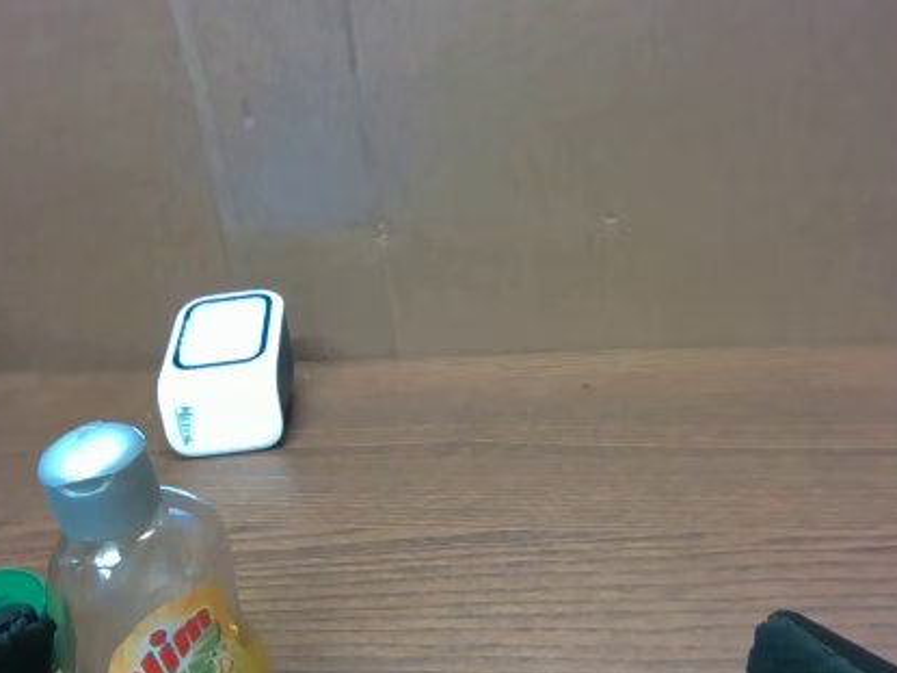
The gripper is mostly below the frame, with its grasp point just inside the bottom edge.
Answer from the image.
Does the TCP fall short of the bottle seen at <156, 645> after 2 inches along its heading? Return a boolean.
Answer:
true
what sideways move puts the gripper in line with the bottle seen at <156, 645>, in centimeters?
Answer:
left 8.3 centimeters
